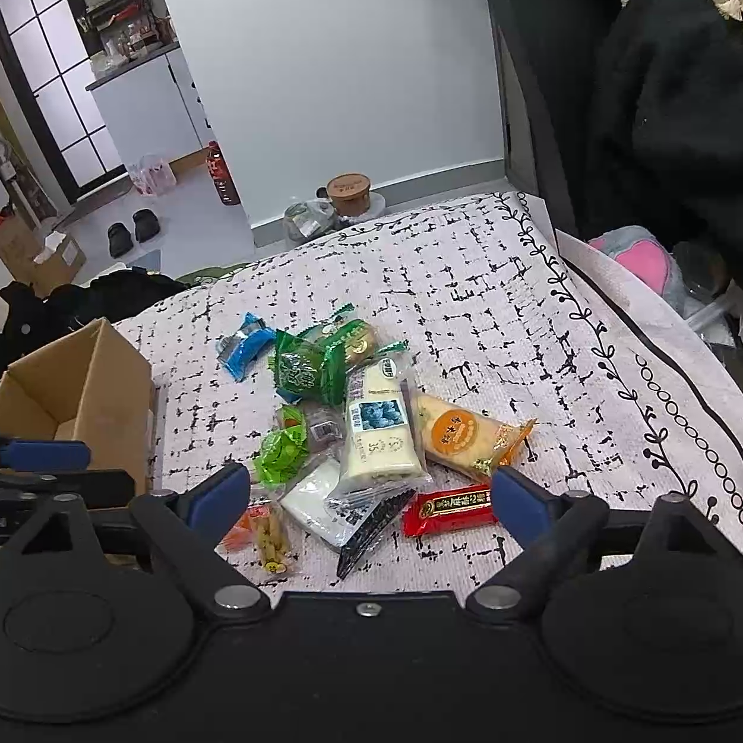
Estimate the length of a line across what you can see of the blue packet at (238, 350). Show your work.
Physical size ≈ 5.5 cm
Opposite edges: (224, 366), (264, 323)
Apparent size = √((264 − 224)² + (366 − 323)²) = 59 px
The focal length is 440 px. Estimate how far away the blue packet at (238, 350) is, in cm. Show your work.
Distance from the camera = focal length × physical size / apparent size = 440 × 5.5 / 59 = 41.0 cm
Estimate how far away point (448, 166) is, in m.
1.417
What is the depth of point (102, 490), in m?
0.161
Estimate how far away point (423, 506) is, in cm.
26.2
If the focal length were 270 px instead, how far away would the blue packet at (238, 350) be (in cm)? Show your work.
Distance from the camera = focal length × physical size / apparent size = 270 × 5.5 / 59 = 25.2 cm
